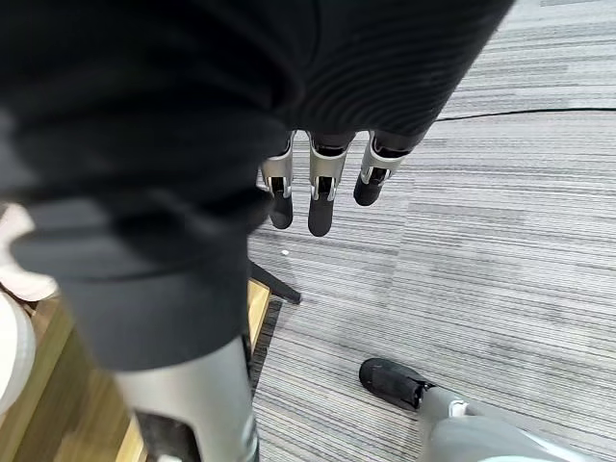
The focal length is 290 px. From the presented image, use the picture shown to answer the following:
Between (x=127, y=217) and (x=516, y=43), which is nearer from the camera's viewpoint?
(x=127, y=217)

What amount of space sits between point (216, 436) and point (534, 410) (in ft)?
1.820

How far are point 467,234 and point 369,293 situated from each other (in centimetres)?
21.7

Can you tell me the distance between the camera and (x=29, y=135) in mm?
36

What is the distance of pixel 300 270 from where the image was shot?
65.9cm

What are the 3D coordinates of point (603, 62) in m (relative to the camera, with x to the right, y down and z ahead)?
(0.618, -0.371, 0.562)

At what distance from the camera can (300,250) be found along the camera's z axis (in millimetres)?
679

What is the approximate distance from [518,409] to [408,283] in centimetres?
24.5

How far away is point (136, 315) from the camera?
50 millimetres

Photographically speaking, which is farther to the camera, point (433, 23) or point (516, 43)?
point (516, 43)

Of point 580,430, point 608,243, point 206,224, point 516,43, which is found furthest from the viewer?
point 516,43

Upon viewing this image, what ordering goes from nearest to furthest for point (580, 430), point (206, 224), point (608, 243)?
point (206, 224), point (580, 430), point (608, 243)

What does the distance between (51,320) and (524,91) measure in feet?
2.824

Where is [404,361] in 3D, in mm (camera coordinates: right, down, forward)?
(187, 208, 514)

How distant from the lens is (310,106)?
0.065 m

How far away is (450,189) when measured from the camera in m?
0.595

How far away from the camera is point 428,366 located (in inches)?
19.55

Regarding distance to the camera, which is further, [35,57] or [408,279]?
[408,279]

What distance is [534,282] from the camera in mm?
483

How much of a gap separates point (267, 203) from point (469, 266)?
56.6cm

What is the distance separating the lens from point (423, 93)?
67 mm

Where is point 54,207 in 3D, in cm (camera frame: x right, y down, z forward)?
(-3.6, -0.5, 4.2)
